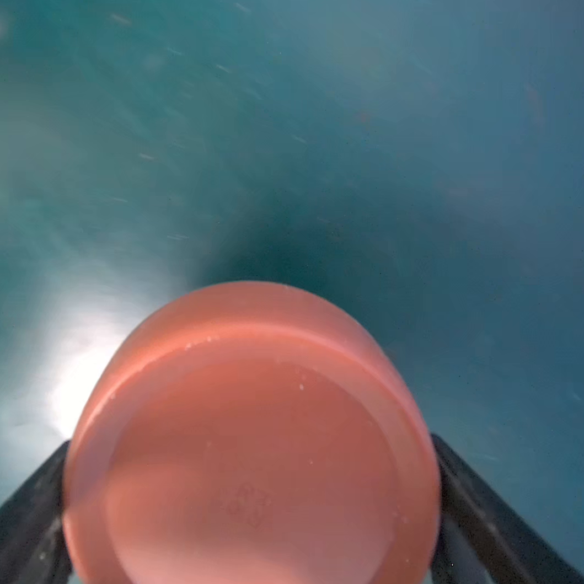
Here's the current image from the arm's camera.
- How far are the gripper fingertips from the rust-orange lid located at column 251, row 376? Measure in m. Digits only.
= 0.036
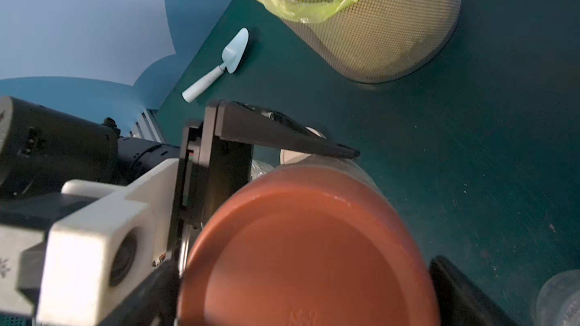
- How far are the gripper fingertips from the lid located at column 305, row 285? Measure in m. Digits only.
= 0.017
